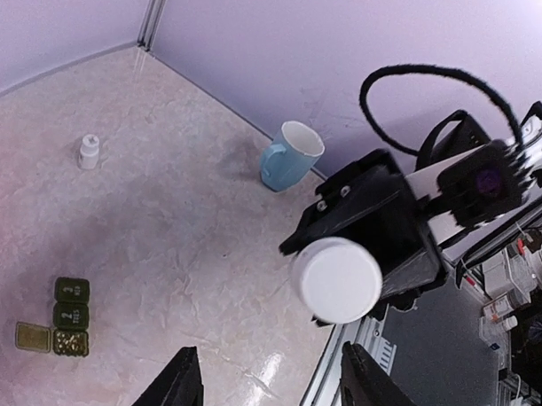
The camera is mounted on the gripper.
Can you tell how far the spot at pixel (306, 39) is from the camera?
0.588 m
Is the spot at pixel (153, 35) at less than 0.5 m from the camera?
no
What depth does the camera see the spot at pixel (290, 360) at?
0.388 m
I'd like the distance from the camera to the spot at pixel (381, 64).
0.554 m
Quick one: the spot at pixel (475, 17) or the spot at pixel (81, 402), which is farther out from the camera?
the spot at pixel (475, 17)
